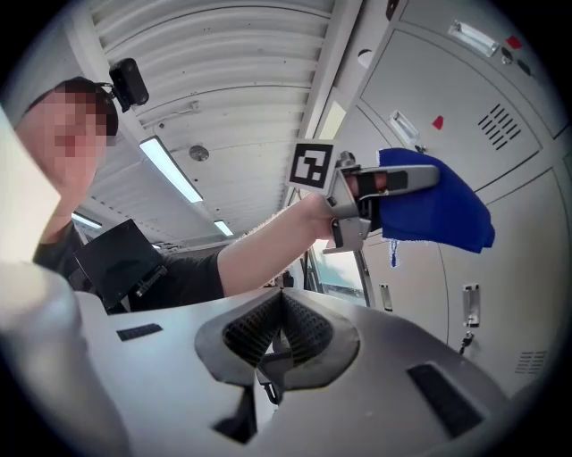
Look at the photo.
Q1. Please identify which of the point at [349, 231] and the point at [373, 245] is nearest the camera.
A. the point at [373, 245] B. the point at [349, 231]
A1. B. the point at [349, 231]

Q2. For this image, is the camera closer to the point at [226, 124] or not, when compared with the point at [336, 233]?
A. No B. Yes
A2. A. No

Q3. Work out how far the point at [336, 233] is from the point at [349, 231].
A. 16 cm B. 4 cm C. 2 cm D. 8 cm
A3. C. 2 cm

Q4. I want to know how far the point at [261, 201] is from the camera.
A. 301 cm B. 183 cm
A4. A. 301 cm

